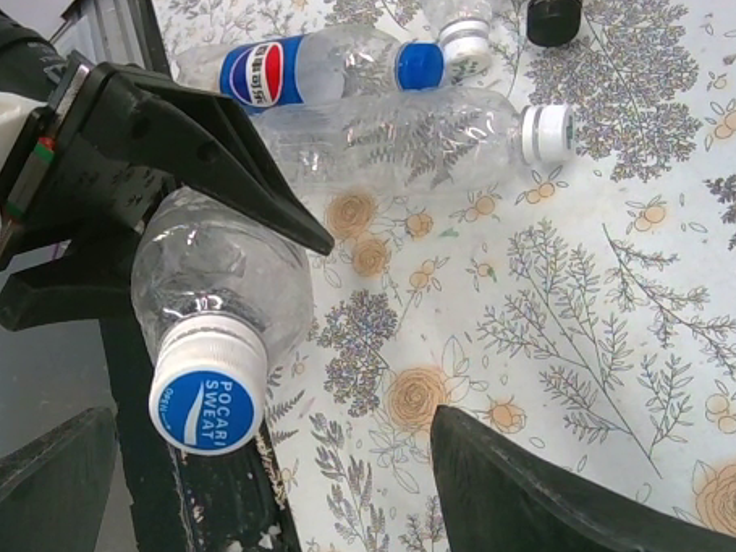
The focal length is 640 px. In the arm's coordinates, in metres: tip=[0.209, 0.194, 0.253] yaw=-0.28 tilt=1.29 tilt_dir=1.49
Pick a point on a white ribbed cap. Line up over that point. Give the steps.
White ribbed cap: at (463, 39)
Spot straight below the gripper: (531, 509)
Error right in the picture: about 0.004 m
Error up in the picture: about 0.288 m
Picture right, in the arm's axes = (cos(yaw), sin(yaw)) = (cos(-0.28), sin(-0.28)) = (0.961, -0.276)
Picture up, in the arm's axes = (-sin(yaw), cos(yaw)) = (0.276, 0.961)
Move = error right * picture right + error up * picture up = 0.004 * (0.961, -0.276) + 0.288 * (0.276, 0.961) = (0.083, 0.276) m
Goal = tip + move = (0.209, 0.194) + (0.083, 0.276) = (0.292, 0.470) m
Length of the move = sqrt(0.083^2 + 0.276^2) = 0.288 m
Lined up already (within 0.02 m)? 0.288 >= 0.02, so no
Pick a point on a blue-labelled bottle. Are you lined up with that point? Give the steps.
Blue-labelled bottle: at (222, 298)
Spot straight below the gripper: (531, 509)
Error right in the picture: about -0.029 m
Error up in the picture: about 0.045 m
Picture right, in the arm's axes = (cos(yaw), sin(yaw)) = (cos(-0.28), sin(-0.28)) = (0.961, -0.276)
Picture up, in the arm's axes = (-sin(yaw), cos(yaw)) = (0.276, 0.961)
Move = error right * picture right + error up * picture up = -0.029 * (0.961, -0.276) + 0.045 * (0.276, 0.961) = (-0.015, 0.051) m
Goal = tip + move = (0.209, 0.194) + (-0.015, 0.051) = (0.194, 0.245) m
Length of the move = sqrt((-0.015)^2 + 0.051^2) = 0.053 m
Lined up (within 0.02 m)? 0.053 >= 0.02, so no
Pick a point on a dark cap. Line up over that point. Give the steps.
Dark cap: at (557, 8)
Spot straight below the gripper: (531, 509)
Error right in the picture: about 0.062 m
Error up in the picture: about 0.274 m
Picture right, in the arm's axes = (cos(yaw), sin(yaw)) = (cos(-0.28), sin(-0.28)) = (0.961, -0.276)
Picture up, in the arm's axes = (-sin(yaw), cos(yaw)) = (0.276, 0.961)
Move = error right * picture right + error up * picture up = 0.062 * (0.961, -0.276) + 0.274 * (0.276, 0.961) = (0.135, 0.246) m
Goal = tip + move = (0.209, 0.194) + (0.135, 0.246) = (0.344, 0.440) m
Length of the move = sqrt(0.135^2 + 0.246^2) = 0.281 m
Lined up already (within 0.02 m)? 0.281 >= 0.02, so no
